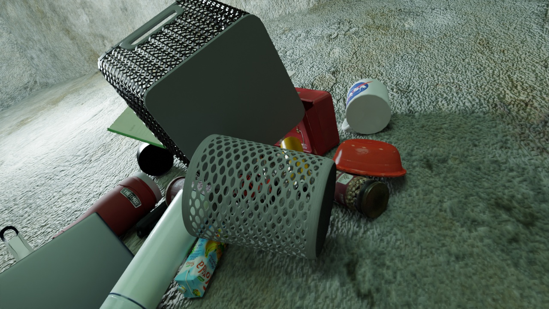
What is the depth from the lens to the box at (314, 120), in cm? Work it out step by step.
Edge pixels: (312, 89), (312, 153)
Actual span across the line of sight: about 13.8 cm
Apparent span = 153 - 89 = 64 px
Focal length: about 390 px
Depth = focal length * actual span / apparent span = 390 * 13.8 / 64 = 84.1 cm
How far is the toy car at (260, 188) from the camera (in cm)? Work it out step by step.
Edge pixels: (232, 192), (276, 192)
Actual span across the line of sight: about 8.3 cm
Apparent span = 276 - 232 = 44 px
Depth = focal length * actual span / apparent span = 390 * 8.3 / 44 = 73.6 cm
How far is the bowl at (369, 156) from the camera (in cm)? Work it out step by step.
Edge pixels: (332, 158), (403, 167)
Actual span across the line of sight: about 12.0 cm
Apparent span = sqrt((403 - 332)^2 + (167 - 158)^2) = 72 px
Depth = focal length * actual span / apparent span = 390 * 12.0 / 72 = 65.0 cm
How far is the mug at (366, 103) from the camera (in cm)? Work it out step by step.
Edge pixels: (366, 78), (366, 134)
Actual span across the line of sight: about 12.1 cm
Apparent span = 134 - 78 = 56 px
Depth = focal length * actual span / apparent span = 390 * 12.1 / 56 = 84.3 cm
